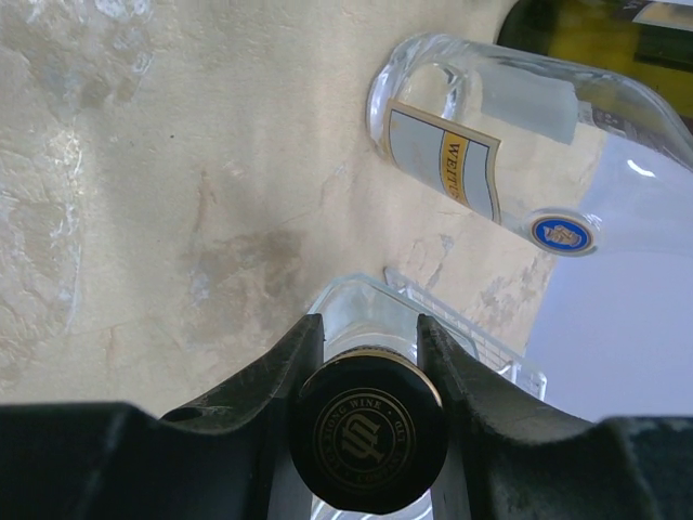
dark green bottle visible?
Yes.
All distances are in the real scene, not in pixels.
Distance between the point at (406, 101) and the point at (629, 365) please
0.524 metres.
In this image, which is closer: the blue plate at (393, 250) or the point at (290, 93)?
Not visible.
